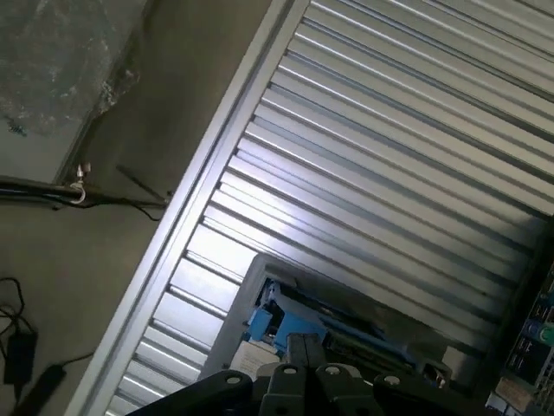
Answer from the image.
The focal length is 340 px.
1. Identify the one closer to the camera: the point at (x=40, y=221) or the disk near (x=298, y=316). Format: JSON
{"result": "disk near (x=298, y=316)"}
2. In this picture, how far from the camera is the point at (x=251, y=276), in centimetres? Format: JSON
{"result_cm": 34.6}
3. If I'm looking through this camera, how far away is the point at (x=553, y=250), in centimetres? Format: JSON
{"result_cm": 32.9}
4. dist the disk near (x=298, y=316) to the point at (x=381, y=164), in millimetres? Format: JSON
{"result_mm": 219}
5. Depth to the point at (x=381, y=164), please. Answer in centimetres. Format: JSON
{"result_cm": 35.8}
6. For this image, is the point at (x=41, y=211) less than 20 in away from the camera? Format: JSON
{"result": false}
